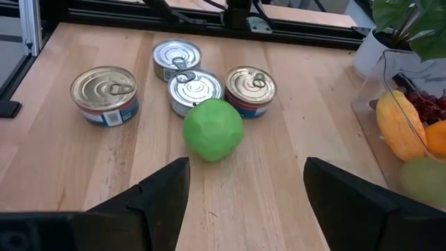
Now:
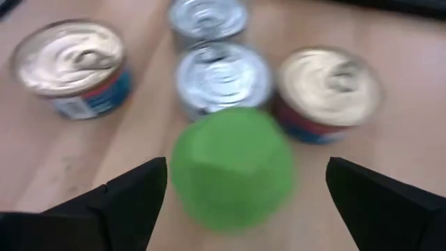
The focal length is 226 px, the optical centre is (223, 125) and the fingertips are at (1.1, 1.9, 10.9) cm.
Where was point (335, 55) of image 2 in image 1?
[251, 70]
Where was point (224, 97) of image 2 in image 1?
[199, 99]
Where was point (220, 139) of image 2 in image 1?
[208, 112]
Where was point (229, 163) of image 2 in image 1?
[214, 121]
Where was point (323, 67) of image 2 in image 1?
[247, 77]
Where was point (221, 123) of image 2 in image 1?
[207, 104]
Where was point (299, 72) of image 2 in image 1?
[235, 81]
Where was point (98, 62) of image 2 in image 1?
[123, 89]
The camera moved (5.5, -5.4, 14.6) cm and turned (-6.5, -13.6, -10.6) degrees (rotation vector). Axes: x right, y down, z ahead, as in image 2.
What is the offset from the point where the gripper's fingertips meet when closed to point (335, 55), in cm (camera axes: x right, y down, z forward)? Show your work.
Same point in image 1: (251, 70)
Lens distortion: small, but the point shifts too little to triangulate reliably
Estimated depth ~ 21.0 cm
Right of the camera = (x - centre x) * depth / focal length = (335 - 223) * 21.0 / 226 = 10.4 cm
Down from the camera = (y - centre y) * depth / focal length = (55 - 125) * 21.0 / 226 = -6.5 cm
From the fingertips = (right, down, depth) - fingertips = (10.4, -6.5, 21.0) - (1.1, 1.9, 10.9) = (9.3, -8.4, 10.1) cm
Between the fingers? no
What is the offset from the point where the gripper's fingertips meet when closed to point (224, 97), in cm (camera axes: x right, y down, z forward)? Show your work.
Same point in image 1: (199, 99)
Lens distortion: small
Corrected for the turn = (199, 99) rotated by (6.5, 13.6, 10.6) degrees = (261, 73)
Disparity in x = 261 - 224 = 37 px
Pixels from centre = 261 - 223 = 38 px
Depth = (focal length * move right - pixels from centre * move ahead) / disparity = (226 * 5.5 - 38 * 14.6) / 37 = (1243 - 554.8) / 37 = 688.2 / 37 = 18.6 cm
Right of the camera = (x - centre x) * depth / focal length = (224 - 223) * 18.6 / 226 = 0.1 cm
Down from the camera = (y - centre y) * depth / focal length = (97 - 125) * 18.6 / 226 = -2.3 cm
From the fingertips = (right, down, depth) - fingertips = (0.1, -2.3, 18.6) - (1.1, 1.9, 10.9) = (-1.0, -4.2, 7.7) cm
Between the fingers? no
